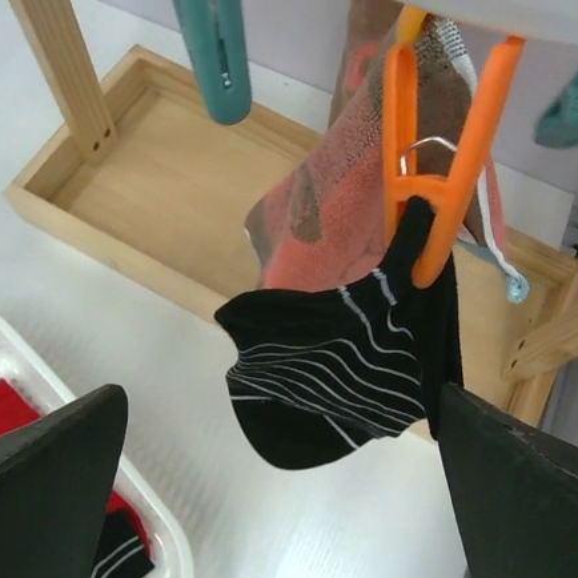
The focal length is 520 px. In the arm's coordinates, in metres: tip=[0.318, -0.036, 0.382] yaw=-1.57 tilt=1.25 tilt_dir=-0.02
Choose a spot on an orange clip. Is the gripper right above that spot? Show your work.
Orange clip: at (442, 188)
Where the gripper would land: (264, 453)
Gap right in the image ≈ 0.040 m
Gap up in the image ≈ 0.048 m
Image right, in the arm's axes = (cos(yaw), sin(yaw)) = (cos(-1.57), sin(-1.57)) = (0.001, -1.000)
Image up, in the arm's axes = (-sin(yaw), cos(yaw)) = (1.000, 0.001)
Move = gap right * image right + gap up * image up = 0.040 * (0.001, -1.000) + 0.048 * (1.000, 0.001) = (0.048, -0.040) m
Target = tip + move = (0.318, -0.036) + (0.048, -0.040) = (0.366, -0.076) m
Distance to move = sqrt(0.048^2 + (-0.040)^2) = 0.062 m
Lined up (within 0.02 m)? 0.062 >= 0.02, so no
